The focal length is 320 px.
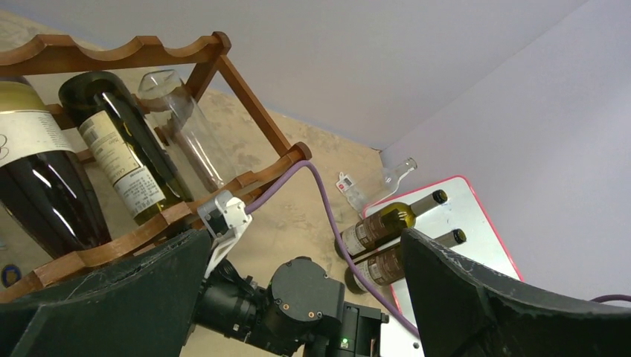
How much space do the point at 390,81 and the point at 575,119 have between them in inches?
17.90

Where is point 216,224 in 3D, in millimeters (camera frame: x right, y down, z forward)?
(-95, 40, 292)

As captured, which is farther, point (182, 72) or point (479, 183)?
point (479, 183)

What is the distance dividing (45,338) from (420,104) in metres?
1.047

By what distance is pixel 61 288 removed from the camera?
7.9 centimetres

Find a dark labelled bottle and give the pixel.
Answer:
(123,160)

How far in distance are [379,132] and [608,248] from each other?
65.9cm

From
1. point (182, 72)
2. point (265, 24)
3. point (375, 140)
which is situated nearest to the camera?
point (265, 24)

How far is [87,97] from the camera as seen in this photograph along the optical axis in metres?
0.371

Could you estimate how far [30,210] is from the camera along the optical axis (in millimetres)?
295

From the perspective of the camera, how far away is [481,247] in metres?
0.786

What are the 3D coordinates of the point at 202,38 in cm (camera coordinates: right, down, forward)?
(-16.6, -20.2, 44.8)

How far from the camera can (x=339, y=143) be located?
1.025 m

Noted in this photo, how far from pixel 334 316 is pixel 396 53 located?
2.365 ft

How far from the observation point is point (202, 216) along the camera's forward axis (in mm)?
293

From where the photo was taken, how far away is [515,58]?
2.908ft

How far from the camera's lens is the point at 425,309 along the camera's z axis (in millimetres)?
115
